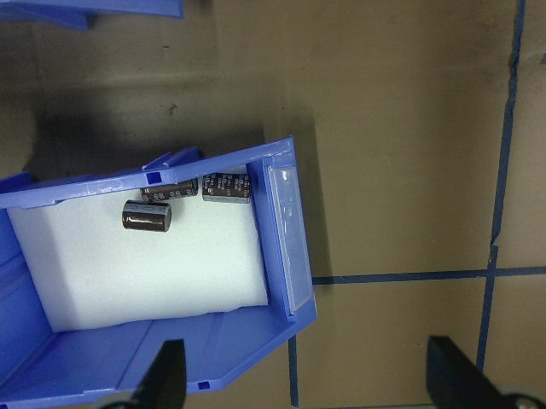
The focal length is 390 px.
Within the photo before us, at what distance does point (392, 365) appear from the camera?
50.6 centimetres

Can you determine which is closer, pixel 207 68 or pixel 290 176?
pixel 290 176

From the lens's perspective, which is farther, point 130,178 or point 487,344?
point 487,344

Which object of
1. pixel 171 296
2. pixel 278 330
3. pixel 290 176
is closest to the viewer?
pixel 290 176

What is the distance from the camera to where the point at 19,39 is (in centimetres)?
39.8

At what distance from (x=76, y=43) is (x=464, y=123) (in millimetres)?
411

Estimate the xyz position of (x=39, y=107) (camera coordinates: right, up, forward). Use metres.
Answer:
(-0.251, 0.102, 0.417)

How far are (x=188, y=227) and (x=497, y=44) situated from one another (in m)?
0.37

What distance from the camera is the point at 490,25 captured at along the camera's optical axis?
39.3 centimetres

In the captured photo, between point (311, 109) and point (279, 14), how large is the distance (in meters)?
0.10

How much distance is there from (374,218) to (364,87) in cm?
14.5

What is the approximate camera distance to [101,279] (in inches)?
17.06

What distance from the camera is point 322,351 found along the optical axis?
0.50 meters

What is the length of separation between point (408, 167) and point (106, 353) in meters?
0.37

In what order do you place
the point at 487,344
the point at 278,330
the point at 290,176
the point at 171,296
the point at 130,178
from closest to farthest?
the point at 130,178 → the point at 290,176 → the point at 278,330 → the point at 171,296 → the point at 487,344

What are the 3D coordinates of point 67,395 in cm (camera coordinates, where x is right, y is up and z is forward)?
(-18.5, -17.0, 34.8)

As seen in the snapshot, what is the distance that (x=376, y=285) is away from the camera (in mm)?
475

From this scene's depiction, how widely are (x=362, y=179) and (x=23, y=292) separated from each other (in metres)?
0.38

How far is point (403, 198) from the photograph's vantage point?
1.457ft

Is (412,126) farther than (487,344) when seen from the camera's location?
No

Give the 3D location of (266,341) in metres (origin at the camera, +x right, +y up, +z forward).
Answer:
(-0.009, -0.132, 0.379)

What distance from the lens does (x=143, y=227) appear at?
0.39 metres
